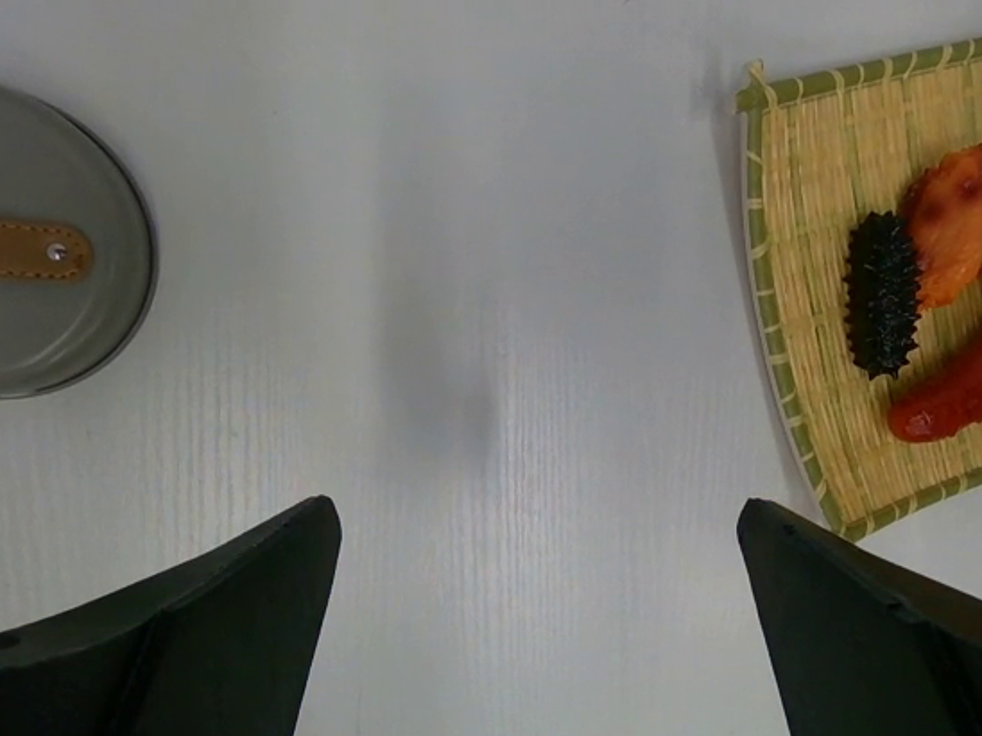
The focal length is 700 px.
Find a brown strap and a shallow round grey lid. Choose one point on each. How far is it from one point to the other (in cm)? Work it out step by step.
Brown strap: at (15, 248), depth ≈ 22.7 cm
Shallow round grey lid: at (45, 333), depth ≈ 23.7 cm
Offset across the image ≈ 2.7 cm
Depth offset = 23.7 - 22.7 = 1.0 cm
Distance = √(offset across the image² + depth offset²) = √(2.7² + 1.0²) = 2.9 cm
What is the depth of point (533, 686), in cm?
31.7
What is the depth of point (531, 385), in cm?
30.1
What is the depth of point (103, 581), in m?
0.268
